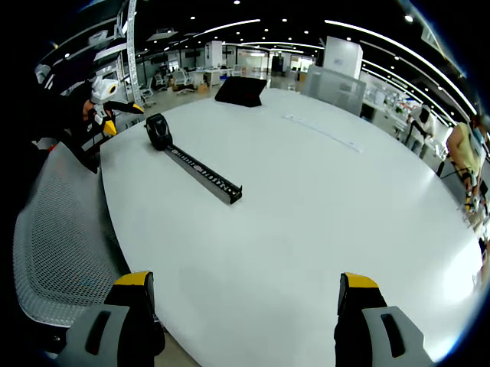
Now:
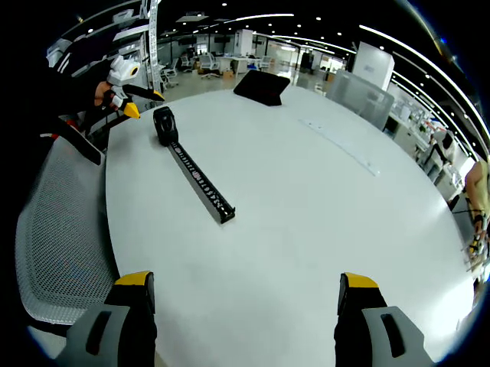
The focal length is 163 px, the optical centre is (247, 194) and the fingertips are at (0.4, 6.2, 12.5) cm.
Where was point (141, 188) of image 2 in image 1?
[143, 187]
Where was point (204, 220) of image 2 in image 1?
[212, 204]
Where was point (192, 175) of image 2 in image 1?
[194, 168]
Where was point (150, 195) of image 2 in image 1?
[154, 192]
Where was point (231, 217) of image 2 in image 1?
[238, 196]
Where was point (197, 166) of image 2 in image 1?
[196, 160]
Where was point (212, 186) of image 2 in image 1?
[215, 174]
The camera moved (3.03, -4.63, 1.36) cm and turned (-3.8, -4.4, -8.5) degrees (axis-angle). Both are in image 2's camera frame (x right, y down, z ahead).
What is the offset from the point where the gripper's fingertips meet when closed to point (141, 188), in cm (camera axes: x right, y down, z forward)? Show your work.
In image 1: (143, 187)
Lens distortion: too large to triangulate
Estimated depth ≈ 26.3 cm
Right of the camera ≈ -20.3 cm
Down from the camera ≈ -1.2 cm
From the fingertips = (right, down, depth) − fingertips = (-20.3, -1.2, 26.3) − (0.4, 6.2, 12.5) = (-20.7, -7.4, 13.8) cm
Between the fingers? no
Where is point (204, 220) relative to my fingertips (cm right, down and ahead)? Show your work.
In image 1: (212, 204)
Lens distortion: small
Without the rotation = (212, 204) rotated by (3.8, 4.4, 8.5) degrees = (225, 189)
Disparity in y = 189 − 220 = -31 px
Pixels from centre = 189 − 194 = -5 px
Depth = (focal length × move down − pixels from centre × move ahead) ÷ disparity = (163 × (-4.63) − (-5) × 1.36) ÷ (-31) = (-754.69 − (-6.8)) ÷ (-31) = -747.89 ÷ (-31) = 24.1 cm
Right of the camera ≈ -6.5 cm
Down from the camera ≈ 4.0 cm
From the fingertips = (right, down, depth) − fingertips = (-6.5, 4.0, 24.1) − (0.4, 6.2, 12.5) = (-6.9, -2.2, 11.6) cm
Between the fingers? no
